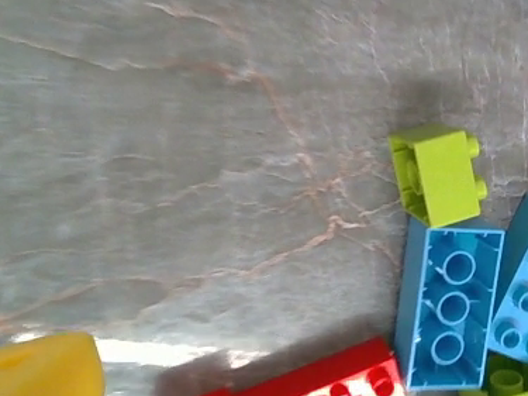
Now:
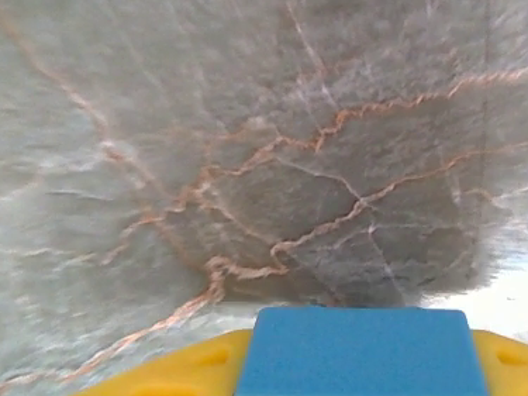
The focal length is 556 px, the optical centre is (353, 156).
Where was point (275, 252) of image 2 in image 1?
[360, 216]
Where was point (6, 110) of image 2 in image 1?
[259, 134]
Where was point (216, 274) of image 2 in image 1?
[331, 224]
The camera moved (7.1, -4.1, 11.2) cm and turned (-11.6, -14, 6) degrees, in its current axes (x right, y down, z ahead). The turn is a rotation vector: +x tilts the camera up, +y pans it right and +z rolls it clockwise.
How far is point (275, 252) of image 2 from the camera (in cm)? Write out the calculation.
Same point in image 1: (360, 216)
Lens distortion: small
Corrected for the turn = (360, 216) rotated by (11.6, 14, -6) degrees = (500, 94)
Shift in x = 500 - 275 = 225 px
Pixels from centre = 500 - 353 = 147 px
Depth = (focal length * move right - pixels from centre * move ahead) / shift = (556 * 7.1 - 147 * 11.2) / 225 = (3947.6 - 1646.4) / 225 = 2301.2 / 225 = 10.2 cm
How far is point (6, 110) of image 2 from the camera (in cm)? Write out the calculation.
Same point in image 1: (259, 134)
Lens distortion: small
Corrected for the turn = (259, 134) rotated by (11.6, 14, -6) degrees = (388, 22)
Shift in x = 388 - 6 = 382 px
Pixels from centre = 388 - 353 = 35 px
Depth = (focal length * move right - pixels from centre * move ahead) / shift = (556 * 7.1 - 35 * 11.2) / 382 = (3947.6 - 392) / 382 = 3555.6 / 382 = 9.3 cm
